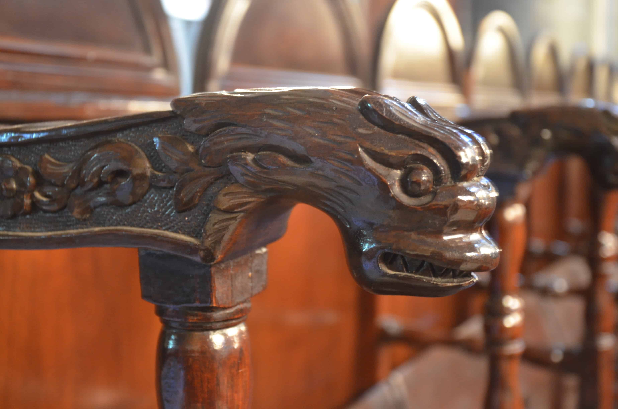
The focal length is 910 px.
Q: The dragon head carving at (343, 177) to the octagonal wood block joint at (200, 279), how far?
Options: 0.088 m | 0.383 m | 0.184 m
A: 0.088 m
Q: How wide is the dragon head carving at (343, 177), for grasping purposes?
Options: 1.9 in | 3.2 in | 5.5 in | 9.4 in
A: 3.2 in
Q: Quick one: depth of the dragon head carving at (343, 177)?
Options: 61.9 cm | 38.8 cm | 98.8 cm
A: 38.8 cm
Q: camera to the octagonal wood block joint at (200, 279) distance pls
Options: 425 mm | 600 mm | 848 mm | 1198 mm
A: 425 mm
